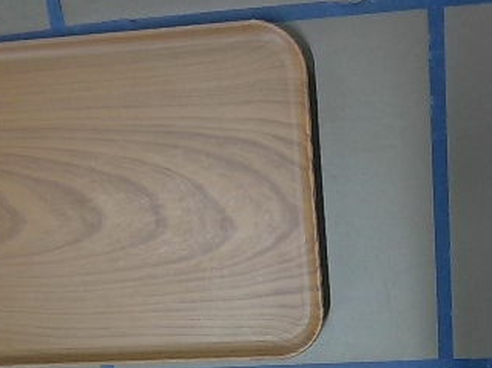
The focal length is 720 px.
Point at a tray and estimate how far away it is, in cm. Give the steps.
Pixel: (94, 197)
Opposite edges: (76, 38), (104, 360)
Apparent span = √((104 − 76)² + (360 − 38)²) = 323 px
Physical span ≈ 22.0 cm
Distance = focal length × physical span ÷ apparent span = 720 × 22.0 ÷ 323 = 49.0 cm
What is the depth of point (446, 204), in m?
0.463
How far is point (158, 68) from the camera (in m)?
0.459
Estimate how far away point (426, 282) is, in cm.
47.7
